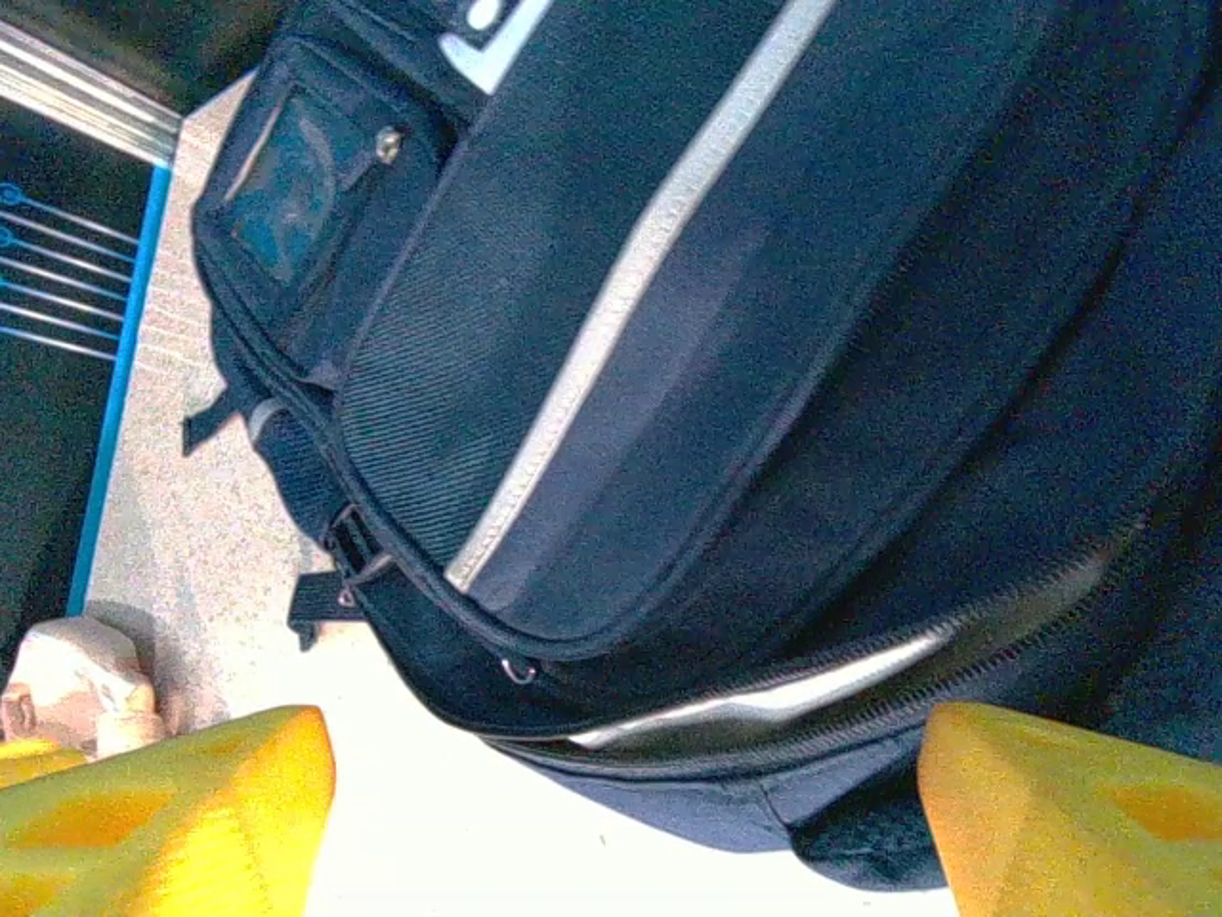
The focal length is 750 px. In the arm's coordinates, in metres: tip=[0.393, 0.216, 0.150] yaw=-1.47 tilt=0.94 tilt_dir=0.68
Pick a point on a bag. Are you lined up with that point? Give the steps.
Bag: pixel (728, 386)
Going straight down, the gripper lands at: (842, 719)
Error right in the picture ≈ -0.020 m
Error up in the picture ≈ 0.076 m
Picture right, in the arm's axes = (cos(yaw), sin(yaw)) = (cos(-1.47), sin(-1.47)) = (0.101, -0.995)
Picture up, in the arm's axes = (-sin(yaw), cos(yaw)) = (0.995, 0.101)
Move = error right × picture right + error up × picture up = -0.020 × (0.101, -0.995) + 0.076 × (0.995, 0.101) = (0.074, 0.028) m
Target = tip + move = (0.393, 0.216) + (0.074, 0.028) = (0.467, 0.244) m
Length of the move = √(0.074² + 0.028²) = 0.079 m
Lined up (within 0.02 m)? 0.079 ≥ 0.02, so no
